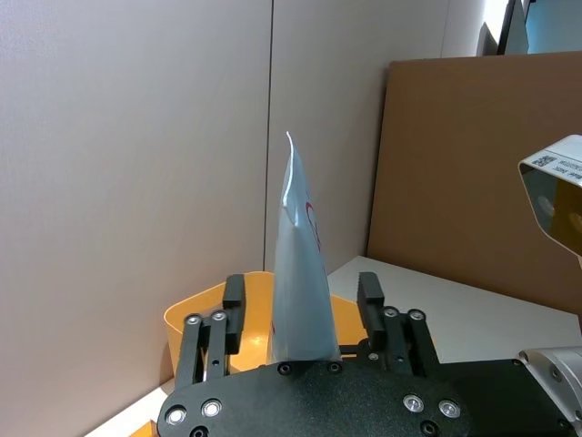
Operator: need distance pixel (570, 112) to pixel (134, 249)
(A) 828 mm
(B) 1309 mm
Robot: (A) 828 mm
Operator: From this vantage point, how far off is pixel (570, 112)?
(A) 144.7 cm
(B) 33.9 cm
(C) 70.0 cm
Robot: (C) 70.0 cm
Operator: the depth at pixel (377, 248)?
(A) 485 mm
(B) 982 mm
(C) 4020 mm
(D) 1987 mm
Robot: (B) 982 mm
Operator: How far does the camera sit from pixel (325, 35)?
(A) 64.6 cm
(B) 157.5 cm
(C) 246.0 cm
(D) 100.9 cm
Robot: (A) 64.6 cm
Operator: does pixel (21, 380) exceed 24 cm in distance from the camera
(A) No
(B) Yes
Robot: (B) Yes
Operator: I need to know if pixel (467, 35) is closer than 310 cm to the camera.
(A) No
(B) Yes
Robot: (B) Yes
